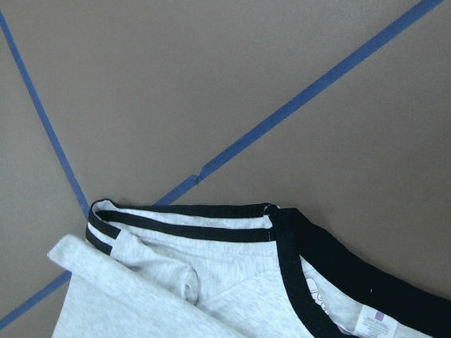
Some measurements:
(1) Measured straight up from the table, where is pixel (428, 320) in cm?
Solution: 0.0cm
